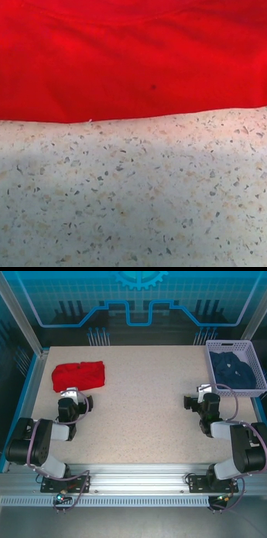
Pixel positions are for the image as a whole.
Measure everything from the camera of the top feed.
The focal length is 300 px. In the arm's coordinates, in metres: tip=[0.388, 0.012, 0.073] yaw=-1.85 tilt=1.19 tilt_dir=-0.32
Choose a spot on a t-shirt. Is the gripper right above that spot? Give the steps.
T-shirt: at (87, 38)
Where the gripper would land: (117, 261)
Gap right in the picture ≈ -0.025 m
Gap up in the picture ≈ 0.115 m
Picture right, in the arm's axes = (cos(yaw), sin(yaw)) = (cos(-1.85), sin(-1.85)) = (-0.276, -0.961)
Picture up, in the arm's axes = (-sin(yaw), cos(yaw)) = (0.961, -0.276)
Move = gap right · picture right + gap up · picture up = -0.025 · (-0.276, -0.961) + 0.115 · (0.961, -0.276) = (0.117, -0.008) m
New position = tip + move = (0.388, 0.012) + (0.117, -0.008) = (0.505, 0.004) m
Length of the move = √(0.117² + (-0.008)²) = 0.117 m
Lined up (within 0.02 m)? 0.117 ≥ 0.02, so no
